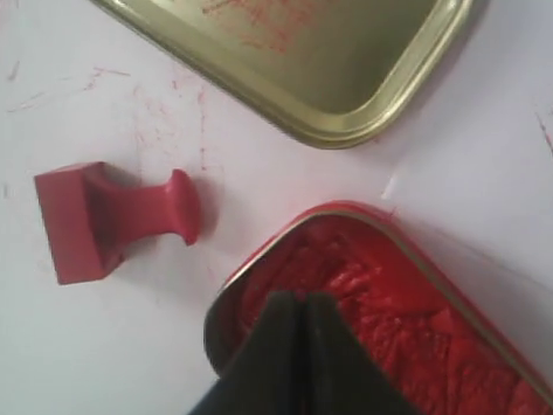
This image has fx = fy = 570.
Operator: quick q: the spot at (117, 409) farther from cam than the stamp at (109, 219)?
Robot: yes
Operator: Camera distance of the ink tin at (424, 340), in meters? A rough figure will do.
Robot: 0.20
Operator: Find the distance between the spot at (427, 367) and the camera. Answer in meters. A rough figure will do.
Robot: 0.20
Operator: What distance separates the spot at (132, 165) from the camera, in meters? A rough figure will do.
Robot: 0.22
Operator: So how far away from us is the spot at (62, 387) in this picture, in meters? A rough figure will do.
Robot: 0.25
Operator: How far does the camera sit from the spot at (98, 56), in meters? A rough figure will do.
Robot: 0.21
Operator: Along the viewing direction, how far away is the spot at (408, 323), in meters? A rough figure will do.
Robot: 0.20
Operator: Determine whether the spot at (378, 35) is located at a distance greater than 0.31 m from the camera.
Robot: no
